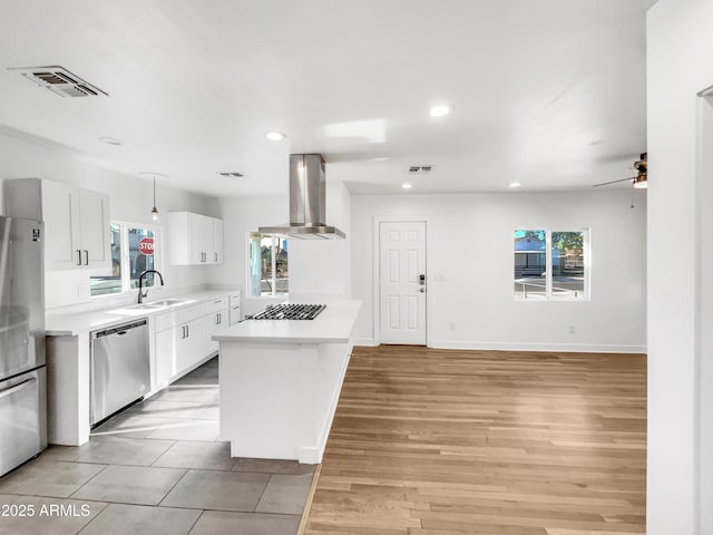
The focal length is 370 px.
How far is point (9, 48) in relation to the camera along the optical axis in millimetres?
1649

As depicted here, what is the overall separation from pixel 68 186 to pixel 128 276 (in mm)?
1588

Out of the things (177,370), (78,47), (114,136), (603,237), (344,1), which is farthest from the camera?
(603,237)

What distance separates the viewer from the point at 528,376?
4480 millimetres

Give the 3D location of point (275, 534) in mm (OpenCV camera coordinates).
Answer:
(-427, 1411, 1933)

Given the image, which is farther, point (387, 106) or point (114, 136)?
point (114, 136)

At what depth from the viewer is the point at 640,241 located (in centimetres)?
537

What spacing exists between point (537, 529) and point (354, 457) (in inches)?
48.1

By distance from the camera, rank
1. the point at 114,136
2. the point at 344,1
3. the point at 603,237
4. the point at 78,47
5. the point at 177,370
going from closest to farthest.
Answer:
the point at 344,1
the point at 78,47
the point at 114,136
the point at 177,370
the point at 603,237

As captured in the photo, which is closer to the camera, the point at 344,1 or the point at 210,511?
the point at 344,1

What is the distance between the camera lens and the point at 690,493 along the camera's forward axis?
1.21 m

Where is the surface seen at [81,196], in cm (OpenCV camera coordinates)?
(-245, -63, 326)

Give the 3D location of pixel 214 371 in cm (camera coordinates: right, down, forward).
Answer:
(-180, 132, 463)

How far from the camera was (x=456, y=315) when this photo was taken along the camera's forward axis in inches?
225

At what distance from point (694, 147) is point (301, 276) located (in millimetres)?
4181

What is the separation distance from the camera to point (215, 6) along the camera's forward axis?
1388 mm

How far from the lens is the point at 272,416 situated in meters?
2.63

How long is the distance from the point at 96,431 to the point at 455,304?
463 cm

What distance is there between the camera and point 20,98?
7.22 feet

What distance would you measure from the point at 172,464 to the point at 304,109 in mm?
2596

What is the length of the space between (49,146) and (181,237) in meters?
1.93

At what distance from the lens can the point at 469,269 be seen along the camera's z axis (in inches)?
223

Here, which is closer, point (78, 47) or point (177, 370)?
point (78, 47)
